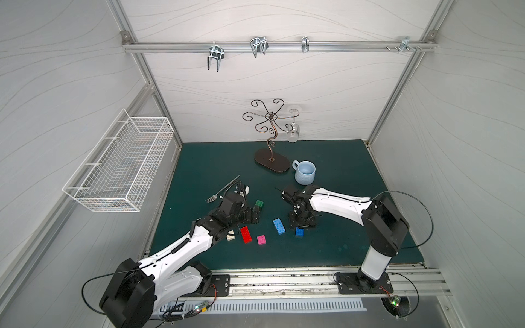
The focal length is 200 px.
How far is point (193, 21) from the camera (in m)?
0.763
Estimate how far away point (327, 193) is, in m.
0.616
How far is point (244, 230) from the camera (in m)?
0.872
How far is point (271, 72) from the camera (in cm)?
91.8
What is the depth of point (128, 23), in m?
0.770
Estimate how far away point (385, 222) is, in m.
0.514
